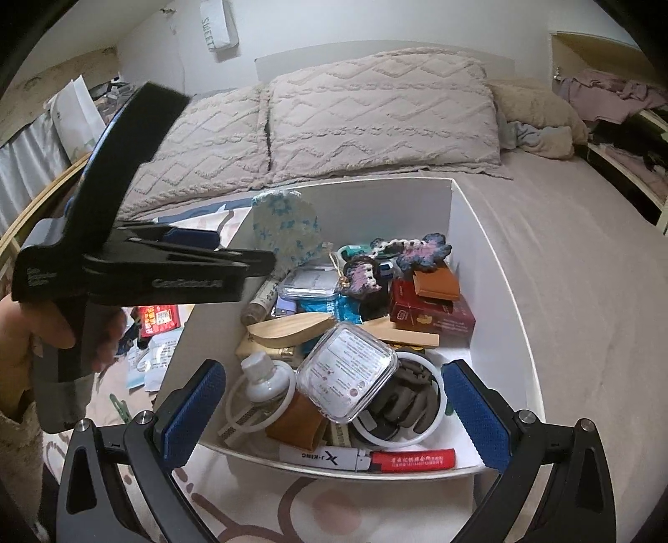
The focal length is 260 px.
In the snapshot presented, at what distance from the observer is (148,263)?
0.086m

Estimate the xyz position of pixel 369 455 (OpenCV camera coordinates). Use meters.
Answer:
(0.029, 0.147, 0.191)

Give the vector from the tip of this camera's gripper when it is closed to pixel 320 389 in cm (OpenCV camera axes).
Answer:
(-1.5, 4.8, 7.4)

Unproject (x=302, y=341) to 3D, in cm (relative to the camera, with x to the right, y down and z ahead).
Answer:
(-3.3, 5.2, 24.8)

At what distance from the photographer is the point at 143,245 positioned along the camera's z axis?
3.93 inches

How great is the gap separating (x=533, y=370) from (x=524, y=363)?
0.012m

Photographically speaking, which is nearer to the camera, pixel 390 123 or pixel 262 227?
pixel 262 227

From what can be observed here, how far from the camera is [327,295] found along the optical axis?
28.2 centimetres

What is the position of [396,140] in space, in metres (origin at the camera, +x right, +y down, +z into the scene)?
(0.153, -0.376, 0.573)

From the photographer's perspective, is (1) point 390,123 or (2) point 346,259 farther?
(1) point 390,123

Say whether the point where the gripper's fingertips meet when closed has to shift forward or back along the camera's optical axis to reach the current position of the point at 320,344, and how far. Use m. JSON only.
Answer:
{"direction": "forward", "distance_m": 0.101}

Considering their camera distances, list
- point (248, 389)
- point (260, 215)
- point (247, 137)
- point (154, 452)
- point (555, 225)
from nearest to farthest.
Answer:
point (154, 452) → point (248, 389) → point (260, 215) → point (555, 225) → point (247, 137)

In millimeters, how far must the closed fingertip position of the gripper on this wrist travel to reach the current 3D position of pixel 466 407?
68

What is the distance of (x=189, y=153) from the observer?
2.054 feet

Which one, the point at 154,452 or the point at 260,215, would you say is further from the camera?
the point at 260,215

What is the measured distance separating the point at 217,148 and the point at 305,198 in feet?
1.718

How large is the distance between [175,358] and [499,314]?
26.4 cm

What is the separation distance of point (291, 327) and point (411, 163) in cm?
54.7

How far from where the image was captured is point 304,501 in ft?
0.565

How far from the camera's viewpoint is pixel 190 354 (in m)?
0.191

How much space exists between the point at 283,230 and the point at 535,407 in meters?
0.298

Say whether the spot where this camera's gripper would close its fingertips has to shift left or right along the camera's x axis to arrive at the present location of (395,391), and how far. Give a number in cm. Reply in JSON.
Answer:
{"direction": "right", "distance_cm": 4.7}

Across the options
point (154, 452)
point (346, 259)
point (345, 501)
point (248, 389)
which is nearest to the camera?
point (154, 452)

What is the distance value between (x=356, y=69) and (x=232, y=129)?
1.332ft

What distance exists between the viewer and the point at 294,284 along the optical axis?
0.305 m

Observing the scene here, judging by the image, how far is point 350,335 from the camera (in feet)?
0.738

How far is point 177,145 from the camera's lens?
61.8 centimetres
